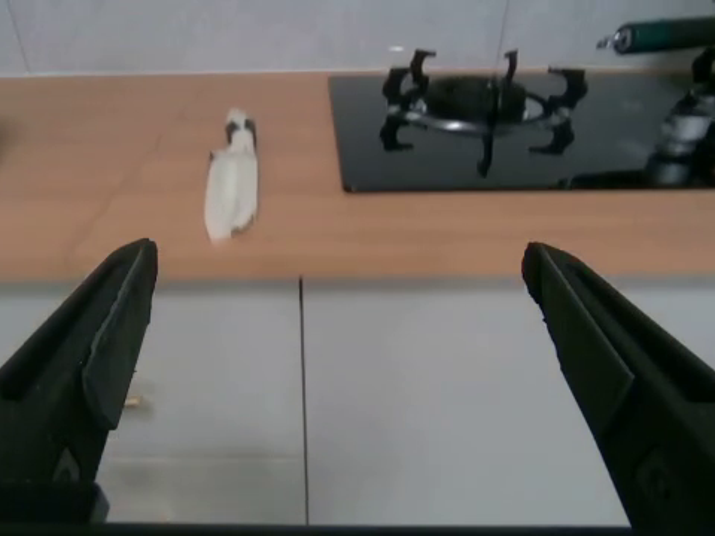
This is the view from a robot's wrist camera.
Could you tell me how far apart the knife seen at x=231, y=182 and pixel x=486, y=136 really are?
1. 283 mm
2. 531 mm
1
Now determine: pixel x=638, y=75 or the knife seen at x=231, y=182, which is farther from the camera?
1. the knife seen at x=231, y=182
2. pixel x=638, y=75
2
Looking at this photo, what's the depth of pixel x=486, y=136?
1. 532 mm
2. 267 mm
3. 1061 mm
1
Check: pixel x=566, y=152 nearer than 220 mm to camera?
1. No
2. Yes
1
Is it the case that pixel x=688, y=238 is closer to the camera than pixel x=29, y=52?
1. No
2. Yes
2
Is pixel x=91, y=189 less than 300 mm from the camera?
1. No
2. Yes
1
How far does the camera sit from pixel x=672, y=249?
1. 564 mm
2. 372 mm
2
How far does pixel x=566, y=152 sit from pixel x=672, y=249?
1. 78 mm
2. 17 mm
3. 36 mm
4. 169 mm
4
